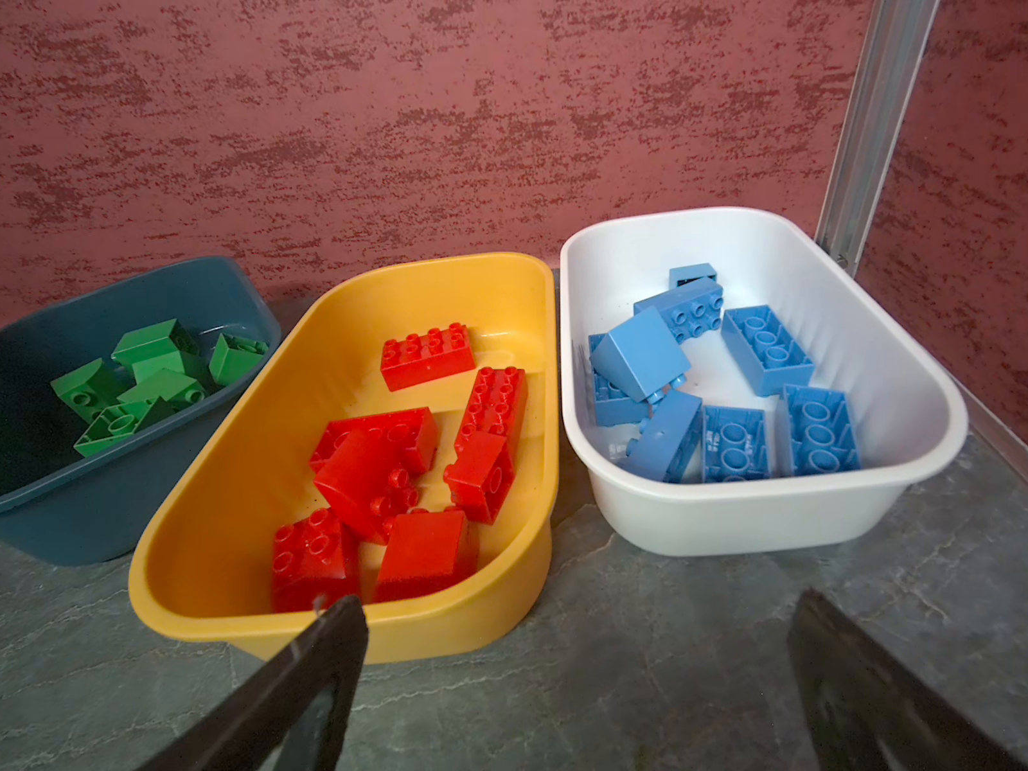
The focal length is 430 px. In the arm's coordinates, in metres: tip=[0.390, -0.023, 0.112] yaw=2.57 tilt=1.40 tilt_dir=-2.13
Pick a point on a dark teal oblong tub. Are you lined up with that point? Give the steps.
Dark teal oblong tub: pixel (62, 527)
Spot straight below the gripper: (600, 765)
Error right in the image ~ -0.252 m
Error up in the image ~ 0.084 m
Image right, in the arm's axes = (cos(yaw), sin(yaw)) = (cos(2.57), sin(2.57)) = (-0.841, 0.541)
Image up, in the arm's axes = (-sin(yaw), cos(yaw)) = (-0.541, -0.841)
Move = error right * image right + error up * image up = -0.252 * (-0.841, 0.541) + 0.084 * (-0.541, -0.841) = (0.166, -0.207) m
New position = tip + move = (0.390, -0.023) + (0.166, -0.207) = (0.556, -0.230) m
Distance to move = sqrt(0.166**2 + (-0.207)**2) = 0.265 m
Lined up (within 0.02 m)? 0.265 >= 0.02, so no
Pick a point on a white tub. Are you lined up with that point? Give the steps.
White tub: pixel (730, 527)
Spot straight below the gripper: (600, 765)
Error right in the image ~ 0.059 m
Error up in the image ~ 0.058 m
Image right, in the arm's axes = (cos(yaw), sin(yaw)) = (cos(2.57), sin(2.57)) = (-0.841, 0.541)
Image up, in the arm's axes = (-sin(yaw), cos(yaw)) = (-0.541, -0.841)
Move = error right * image right + error up * image up = 0.059 * (-0.841, 0.541) + 0.058 * (-0.541, -0.841) = (-0.081, -0.017) m
New position = tip + move = (0.390, -0.023) + (-0.081, -0.017) = (0.309, -0.040) m
Distance to move = sqrt((-0.081)**2 + (-0.017)**2) = 0.083 m
Lined up (within 0.02 m)? 0.083 >= 0.02, so no
